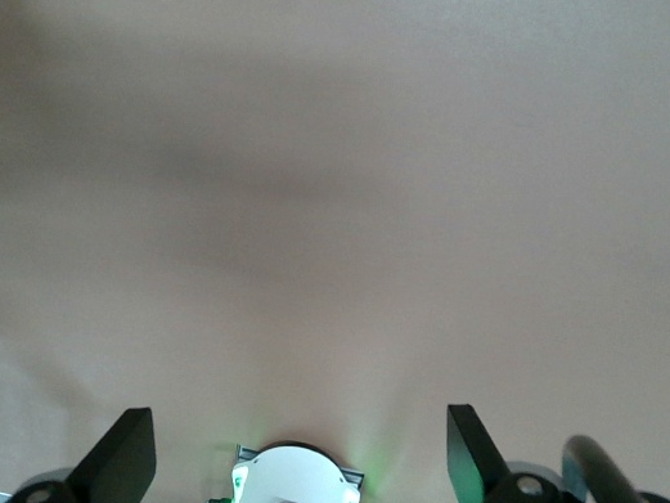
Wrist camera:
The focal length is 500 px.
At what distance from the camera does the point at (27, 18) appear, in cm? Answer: 50.8 centimeters
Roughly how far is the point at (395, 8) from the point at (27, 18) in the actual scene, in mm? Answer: 383 millimeters
